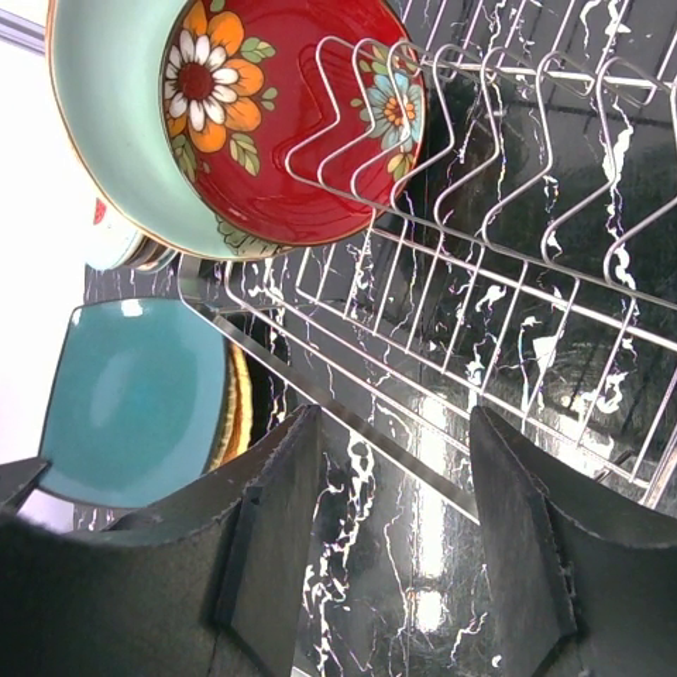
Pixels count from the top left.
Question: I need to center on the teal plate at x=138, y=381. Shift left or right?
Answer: left

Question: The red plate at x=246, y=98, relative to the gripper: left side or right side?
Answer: left

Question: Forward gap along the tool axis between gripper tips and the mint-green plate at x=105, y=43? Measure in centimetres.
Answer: approximately 20.7 cm

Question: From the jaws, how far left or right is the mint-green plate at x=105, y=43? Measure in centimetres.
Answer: 14.3 cm left

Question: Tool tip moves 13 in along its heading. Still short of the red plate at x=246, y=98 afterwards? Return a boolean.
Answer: false

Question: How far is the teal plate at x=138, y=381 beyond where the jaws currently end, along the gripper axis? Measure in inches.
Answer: approximately 8.2 in

